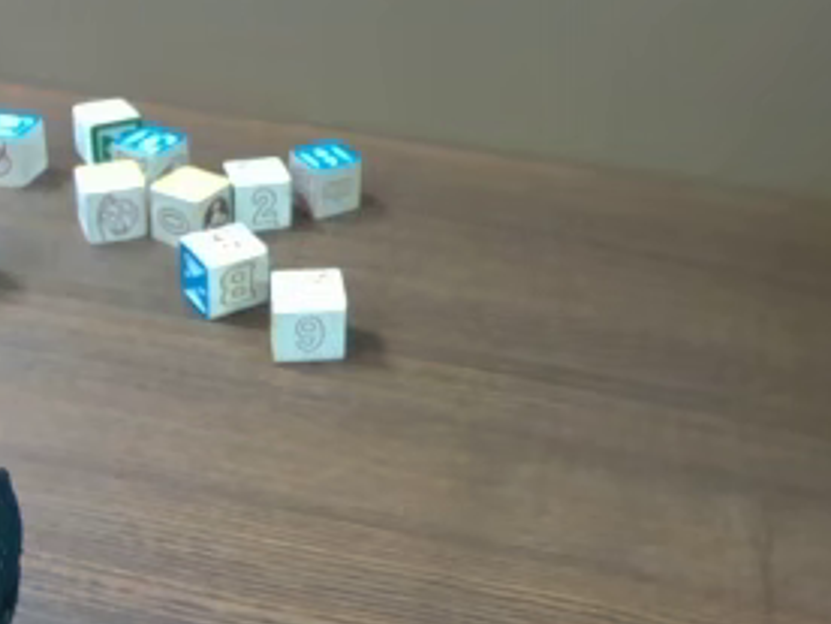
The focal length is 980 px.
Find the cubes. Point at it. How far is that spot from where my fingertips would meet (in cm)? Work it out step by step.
Where the fingertips would meet: pixel (488, 538), depth ≈ 9.5 cm
Cubes: pixel (109, 197), depth ≈ 48.1 cm
Ahead = object depth − fingertip depth = 48.1 − 9.5 = 38.6 cm
Right of the fingertips ≈ -18.7 cm
Down from the fingertips ≈ -2.6 cm
Total distance = √(ahead² + right² + down²) = √(38.6² + (-18.7)² + (-2.6)²) = 43.0 cm
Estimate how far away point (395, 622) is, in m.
0.30
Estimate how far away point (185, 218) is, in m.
0.48
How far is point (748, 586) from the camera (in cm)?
33.2
